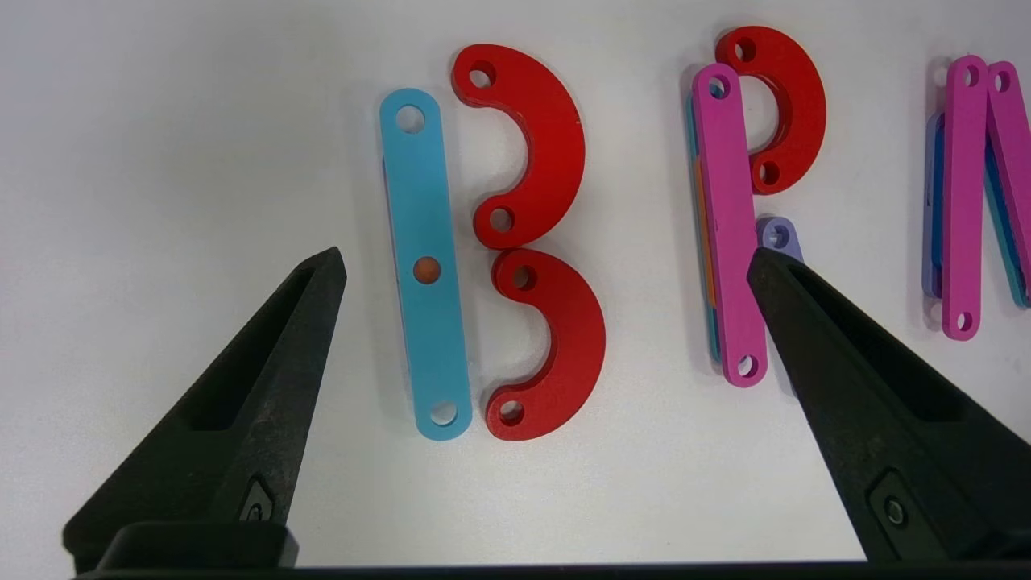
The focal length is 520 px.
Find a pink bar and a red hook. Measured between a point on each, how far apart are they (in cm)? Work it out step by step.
Pink bar: pixel (718, 109), depth ~ 20.2 cm
Red hook: pixel (524, 91), depth ~ 18.6 cm
Offset in the image plane ~ 7.6 cm
Depth offset = 20.2 - 18.6 = 1.6 cm
Distance = sqrt(offset in the image plane**2 + depth offset**2) = sqrt(7.6**2 + 1.6**2) = 7.8 cm
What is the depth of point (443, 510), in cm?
19.5
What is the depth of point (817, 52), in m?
0.226
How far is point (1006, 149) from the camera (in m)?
0.244
